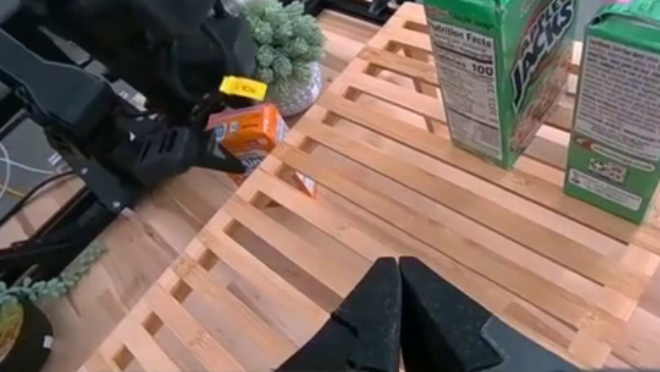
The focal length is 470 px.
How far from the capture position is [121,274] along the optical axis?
22.75 inches

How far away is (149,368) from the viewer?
11.61 inches

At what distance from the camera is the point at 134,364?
303 mm

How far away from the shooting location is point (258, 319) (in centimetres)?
28.7

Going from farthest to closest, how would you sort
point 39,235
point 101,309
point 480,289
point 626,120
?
point 39,235
point 101,309
point 480,289
point 626,120

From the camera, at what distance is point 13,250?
23.16 inches

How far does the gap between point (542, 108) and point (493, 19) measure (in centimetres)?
10.5

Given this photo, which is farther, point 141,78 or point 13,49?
point 13,49

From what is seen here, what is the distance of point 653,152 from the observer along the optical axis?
18.5cm

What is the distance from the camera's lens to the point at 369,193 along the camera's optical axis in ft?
1.002

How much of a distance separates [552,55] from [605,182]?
73 millimetres

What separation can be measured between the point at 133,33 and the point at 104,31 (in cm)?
2.0

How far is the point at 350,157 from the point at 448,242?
97mm

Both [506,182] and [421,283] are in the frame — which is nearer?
[421,283]

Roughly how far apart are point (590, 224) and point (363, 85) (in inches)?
7.55

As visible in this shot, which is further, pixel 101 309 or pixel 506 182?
pixel 101 309

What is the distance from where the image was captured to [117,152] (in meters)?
0.599

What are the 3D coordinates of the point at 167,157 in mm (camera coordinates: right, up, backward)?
(-126, 22, -373)

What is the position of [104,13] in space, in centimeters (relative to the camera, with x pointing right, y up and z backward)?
(-14.8, 11.3, -31.6)

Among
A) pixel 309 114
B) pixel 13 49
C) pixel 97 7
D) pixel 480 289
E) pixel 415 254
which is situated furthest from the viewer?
pixel 13 49

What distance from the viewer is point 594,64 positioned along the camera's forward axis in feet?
0.562

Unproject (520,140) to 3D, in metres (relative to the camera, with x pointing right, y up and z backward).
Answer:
(0.112, 0.026, -0.267)
